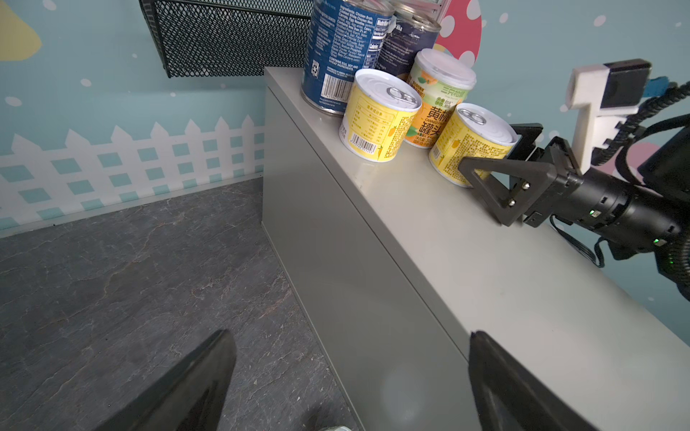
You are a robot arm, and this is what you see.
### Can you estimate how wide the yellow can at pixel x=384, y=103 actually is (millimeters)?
Around 67 millimeters

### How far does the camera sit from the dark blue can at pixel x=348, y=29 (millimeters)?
Around 239 millimeters

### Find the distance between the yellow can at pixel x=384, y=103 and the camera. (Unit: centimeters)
Around 22.7 centimeters

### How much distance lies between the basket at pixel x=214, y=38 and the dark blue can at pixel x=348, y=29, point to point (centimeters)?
Around 17.8 centimeters

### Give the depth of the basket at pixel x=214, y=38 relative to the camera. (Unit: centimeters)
Around 29.7 centimeters

